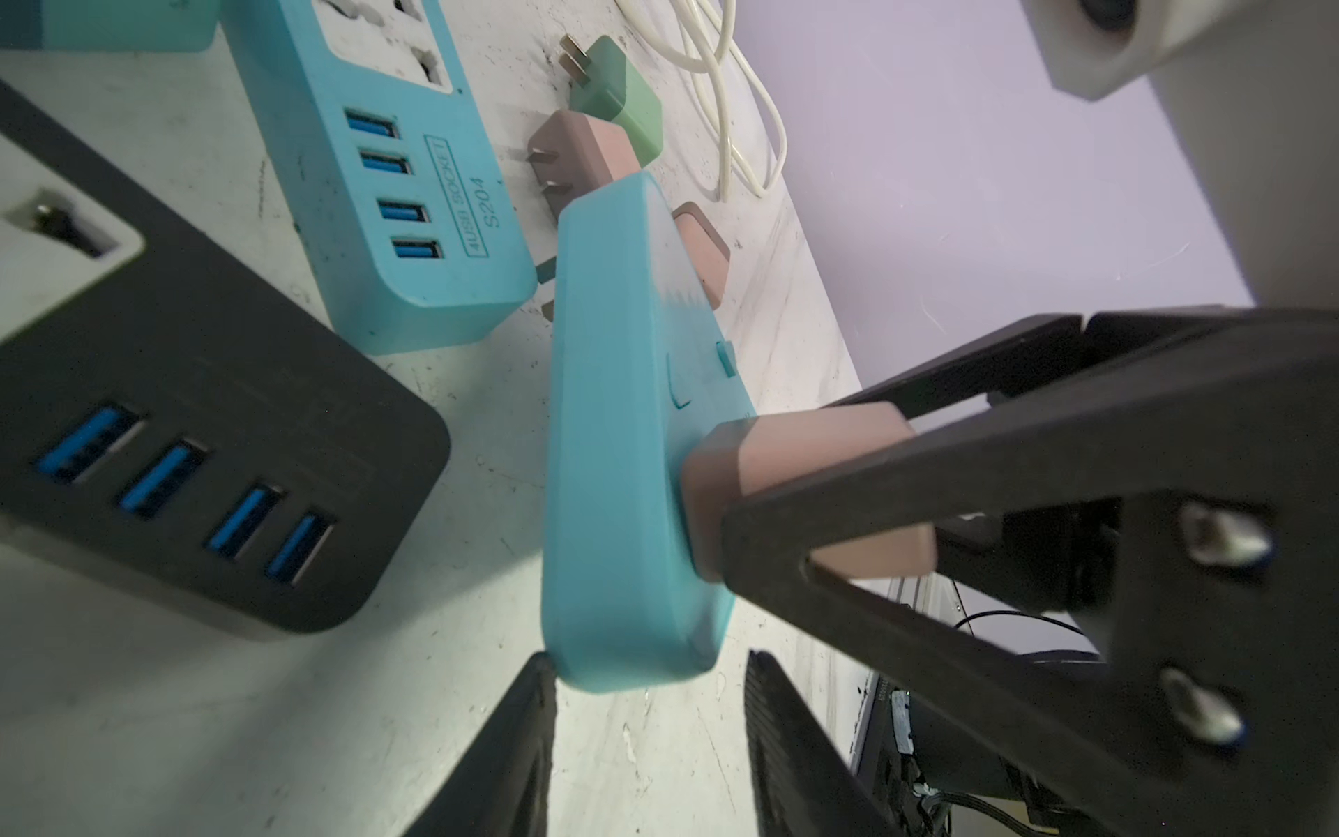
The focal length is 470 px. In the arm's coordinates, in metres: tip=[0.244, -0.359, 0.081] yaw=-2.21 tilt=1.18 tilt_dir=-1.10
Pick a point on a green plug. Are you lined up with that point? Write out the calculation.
Green plug: pixel (611, 91)
Going straight down, the gripper lands at: (655, 683)
Error right in the image ≈ 0.001 m
Error up in the image ≈ 0.233 m
Image right, in the arm's axes = (cos(yaw), sin(yaw)) = (cos(-2.21), sin(-2.21)) = (-0.597, -0.803)
Image up, in the arm's axes = (-sin(yaw), cos(yaw)) = (0.803, -0.597)
Move = error right * image right + error up * image up = 0.001 * (-0.597, -0.803) + 0.233 * (0.803, -0.597) = (0.187, -0.140) m
Target = tip + move = (0.244, -0.359) + (0.187, -0.140) = (0.431, -0.499) m
Distance to move = sqrt(0.187^2 + (-0.140)^2) = 0.234 m
Lined up (within 0.02 m)? 0.234 >= 0.02, so no
